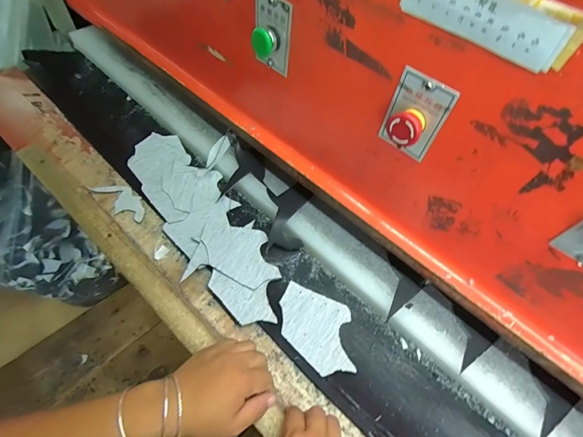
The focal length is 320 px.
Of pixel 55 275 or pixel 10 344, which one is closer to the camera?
pixel 55 275

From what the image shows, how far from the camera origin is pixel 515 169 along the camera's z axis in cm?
30.8

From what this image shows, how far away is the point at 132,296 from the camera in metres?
1.286

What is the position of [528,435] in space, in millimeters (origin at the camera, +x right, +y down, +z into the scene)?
(293, 268, 397)

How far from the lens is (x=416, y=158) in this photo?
374 millimetres

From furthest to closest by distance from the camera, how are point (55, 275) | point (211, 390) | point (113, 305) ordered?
point (113, 305)
point (55, 275)
point (211, 390)

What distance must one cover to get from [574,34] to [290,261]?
414 mm

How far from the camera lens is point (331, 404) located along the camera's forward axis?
1.344 feet

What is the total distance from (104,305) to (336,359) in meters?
1.150

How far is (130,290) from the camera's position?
51.45 inches

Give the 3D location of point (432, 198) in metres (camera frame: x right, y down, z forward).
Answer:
(0.173, -0.024, 0.396)

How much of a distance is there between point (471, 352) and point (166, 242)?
471mm

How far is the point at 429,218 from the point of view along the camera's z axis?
0.418 meters

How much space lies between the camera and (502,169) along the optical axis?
0.317 m

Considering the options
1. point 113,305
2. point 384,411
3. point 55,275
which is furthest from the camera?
point 113,305

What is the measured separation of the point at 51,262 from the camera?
1022 millimetres

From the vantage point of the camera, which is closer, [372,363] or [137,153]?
[372,363]

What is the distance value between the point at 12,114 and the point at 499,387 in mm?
1003

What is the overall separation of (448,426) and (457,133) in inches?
14.52

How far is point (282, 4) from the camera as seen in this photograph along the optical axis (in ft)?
1.231

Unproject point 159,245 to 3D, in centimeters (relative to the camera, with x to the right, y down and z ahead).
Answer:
(-20.5, 4.3, 50.2)

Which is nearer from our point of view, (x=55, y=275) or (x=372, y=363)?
(x=372, y=363)
